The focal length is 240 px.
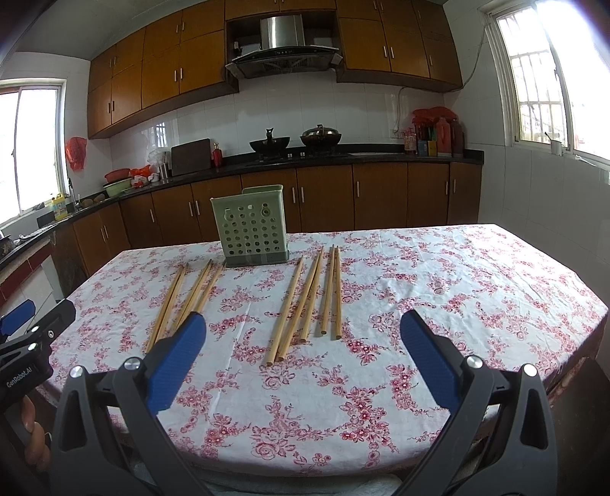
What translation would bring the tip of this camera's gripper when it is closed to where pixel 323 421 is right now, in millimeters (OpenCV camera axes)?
(15, 112, 33)

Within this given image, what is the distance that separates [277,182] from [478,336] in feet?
4.68

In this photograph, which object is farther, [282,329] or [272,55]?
[272,55]

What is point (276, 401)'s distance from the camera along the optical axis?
0.18 metres

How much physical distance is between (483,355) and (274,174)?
145.5cm

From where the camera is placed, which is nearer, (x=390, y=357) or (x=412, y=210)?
(x=390, y=357)

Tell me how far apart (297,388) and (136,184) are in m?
2.33

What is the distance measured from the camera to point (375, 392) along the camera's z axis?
184 millimetres

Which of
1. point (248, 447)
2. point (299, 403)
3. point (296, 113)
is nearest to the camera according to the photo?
point (248, 447)

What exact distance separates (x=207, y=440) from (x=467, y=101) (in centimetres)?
239.5

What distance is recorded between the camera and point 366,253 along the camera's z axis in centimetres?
45.5

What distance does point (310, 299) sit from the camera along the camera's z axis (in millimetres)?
324

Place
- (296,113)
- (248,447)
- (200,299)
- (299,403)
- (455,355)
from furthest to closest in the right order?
(296,113) > (200,299) > (299,403) > (248,447) > (455,355)

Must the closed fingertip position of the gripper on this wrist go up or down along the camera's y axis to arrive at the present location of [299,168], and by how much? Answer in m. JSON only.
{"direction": "up", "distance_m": 0.555}

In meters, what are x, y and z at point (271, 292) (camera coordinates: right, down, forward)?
(-0.050, 0.066, 0.356)

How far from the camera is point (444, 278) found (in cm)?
33.9

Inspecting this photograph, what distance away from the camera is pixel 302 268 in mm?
423

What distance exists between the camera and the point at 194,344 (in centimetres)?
9.5

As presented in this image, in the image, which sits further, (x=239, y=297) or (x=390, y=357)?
(x=239, y=297)

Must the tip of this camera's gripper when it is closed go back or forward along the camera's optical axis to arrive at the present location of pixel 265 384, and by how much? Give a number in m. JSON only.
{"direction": "forward", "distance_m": 0.074}

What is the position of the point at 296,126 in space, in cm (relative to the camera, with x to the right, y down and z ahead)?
(-6.4, -105.3, 181.5)

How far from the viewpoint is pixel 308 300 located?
1.083ft

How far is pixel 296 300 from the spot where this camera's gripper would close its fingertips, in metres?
0.21

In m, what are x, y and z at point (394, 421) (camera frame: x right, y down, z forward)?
(0.078, 0.148, 0.151)

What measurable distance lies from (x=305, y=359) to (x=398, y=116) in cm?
221.6

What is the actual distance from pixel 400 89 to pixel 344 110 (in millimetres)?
610

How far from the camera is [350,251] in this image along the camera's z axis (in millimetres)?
469
